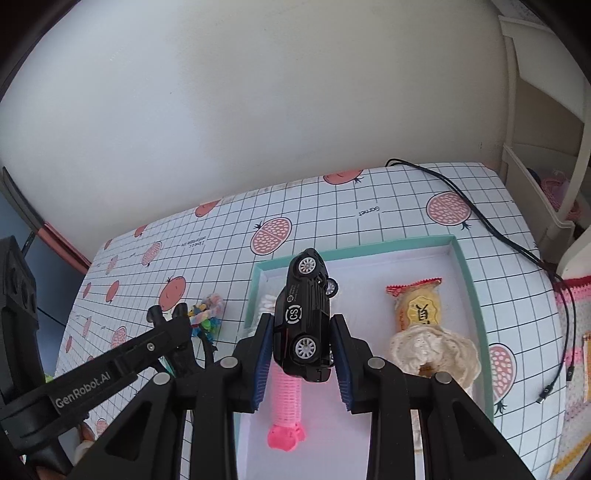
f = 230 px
### As seen in the photo, which lies farther from the camera: the teal tray at (470, 289) or point (180, 274)? Tell me briefly.
Point (180, 274), it's more distant.

### Need to know if point (241, 404) is further from the camera than the pink roller at (286, 403). (yes/no)
no

### depth of the snack packet at (419, 308)
Give it in inches. Tell me briefly.
It's roughly 6.9 inches from the lens.

### Checking: how far is point (426, 166) from my camera right now, in inches? Tell me briefly.
12.1 inches or so.

### Am I right that the black toy car at (305, 318) is closer to the camera than point (350, 241), or not? (yes/no)
yes

### From where this photo was taken, how far away is point (228, 371), in inches? Tell me briefly.
Estimated at 2.9 inches.

### Which one is closer to the lens, point (419, 313) or point (166, 333), in this image? Tell me briefly.
Point (166, 333) is closest.

### Between the snack packet at (419, 308) and the pink roller at (286, 403), what's the distance, in inches? Tell me briefly.
roughly 5.5 inches

